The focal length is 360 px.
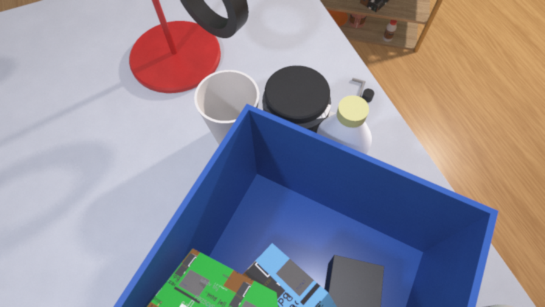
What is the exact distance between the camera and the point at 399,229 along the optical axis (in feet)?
1.46

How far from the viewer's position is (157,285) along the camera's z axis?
1.130 ft

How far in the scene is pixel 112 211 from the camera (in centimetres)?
50.4

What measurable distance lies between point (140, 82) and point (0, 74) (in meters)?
0.25

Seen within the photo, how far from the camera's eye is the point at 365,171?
0.36 m

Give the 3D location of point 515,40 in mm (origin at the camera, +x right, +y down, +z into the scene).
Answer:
(1186, -551, 1743)

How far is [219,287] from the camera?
0.31 meters

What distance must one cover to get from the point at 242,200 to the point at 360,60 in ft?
1.05

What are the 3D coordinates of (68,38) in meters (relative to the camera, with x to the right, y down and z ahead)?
(-0.374, -0.211, 0.655)

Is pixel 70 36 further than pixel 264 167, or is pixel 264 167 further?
pixel 70 36

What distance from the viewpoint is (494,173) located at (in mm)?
1425

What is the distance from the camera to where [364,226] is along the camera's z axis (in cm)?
48.6

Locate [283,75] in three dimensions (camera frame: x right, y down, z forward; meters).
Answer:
(0.013, -0.093, 0.425)

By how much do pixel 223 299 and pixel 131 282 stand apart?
3.09 inches

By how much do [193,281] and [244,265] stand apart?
154mm

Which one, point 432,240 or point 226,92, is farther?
point 226,92

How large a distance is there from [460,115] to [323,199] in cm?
132.3

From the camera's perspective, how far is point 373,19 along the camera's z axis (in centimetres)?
180.0

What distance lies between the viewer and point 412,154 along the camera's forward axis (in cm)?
53.8

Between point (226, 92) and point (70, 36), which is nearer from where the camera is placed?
point (226, 92)

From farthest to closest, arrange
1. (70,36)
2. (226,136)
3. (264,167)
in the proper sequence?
(70,36), (264,167), (226,136)

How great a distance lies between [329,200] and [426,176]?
0.518 feet

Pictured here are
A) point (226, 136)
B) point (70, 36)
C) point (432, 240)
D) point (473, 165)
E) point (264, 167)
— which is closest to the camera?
point (226, 136)
